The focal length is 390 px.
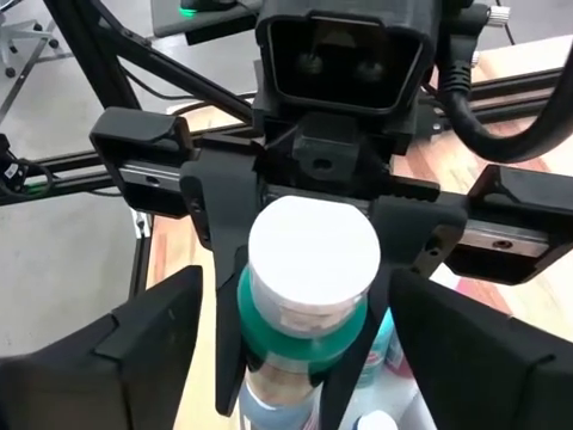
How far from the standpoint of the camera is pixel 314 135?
13.8cm

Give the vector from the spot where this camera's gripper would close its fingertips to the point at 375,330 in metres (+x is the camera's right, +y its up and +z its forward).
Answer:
(0.024, -0.015, 0.010)

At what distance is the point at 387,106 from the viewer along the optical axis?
0.432 ft

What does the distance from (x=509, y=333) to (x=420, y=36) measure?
0.239ft

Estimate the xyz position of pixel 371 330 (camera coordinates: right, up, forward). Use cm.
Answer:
(2.5, -3.4, 11.8)

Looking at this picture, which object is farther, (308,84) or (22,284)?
(22,284)

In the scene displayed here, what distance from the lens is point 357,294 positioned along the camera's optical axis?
74 mm

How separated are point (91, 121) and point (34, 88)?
689 mm

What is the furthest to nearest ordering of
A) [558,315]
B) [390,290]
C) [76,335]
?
[558,315] > [390,290] > [76,335]

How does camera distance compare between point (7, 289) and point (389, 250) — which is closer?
point (389, 250)

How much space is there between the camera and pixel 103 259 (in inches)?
61.32

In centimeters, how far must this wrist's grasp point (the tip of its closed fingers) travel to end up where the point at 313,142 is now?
5.3

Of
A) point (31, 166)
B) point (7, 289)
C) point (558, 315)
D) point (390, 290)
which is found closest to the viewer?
point (390, 290)

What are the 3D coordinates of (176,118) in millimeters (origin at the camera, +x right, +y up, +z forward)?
(-42, 36, 145)

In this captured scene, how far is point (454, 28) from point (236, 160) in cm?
7.7

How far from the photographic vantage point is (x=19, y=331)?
1391mm

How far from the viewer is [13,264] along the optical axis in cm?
159.3

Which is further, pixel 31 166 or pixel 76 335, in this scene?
pixel 31 166

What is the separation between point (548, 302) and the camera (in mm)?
417

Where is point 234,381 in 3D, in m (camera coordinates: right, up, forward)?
(-0.016, -0.050, 0.116)

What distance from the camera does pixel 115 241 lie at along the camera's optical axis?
160.9 cm

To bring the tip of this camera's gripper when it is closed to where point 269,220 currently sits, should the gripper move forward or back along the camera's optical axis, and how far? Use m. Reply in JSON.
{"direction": "back", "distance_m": 0.028}

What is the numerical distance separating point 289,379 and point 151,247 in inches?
17.55

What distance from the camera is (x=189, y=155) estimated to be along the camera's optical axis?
0.152 meters

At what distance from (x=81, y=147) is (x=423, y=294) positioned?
7.307 ft

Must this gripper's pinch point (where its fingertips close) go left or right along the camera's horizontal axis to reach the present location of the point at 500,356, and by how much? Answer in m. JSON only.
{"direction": "right", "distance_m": 0.033}

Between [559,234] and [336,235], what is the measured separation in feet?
0.332
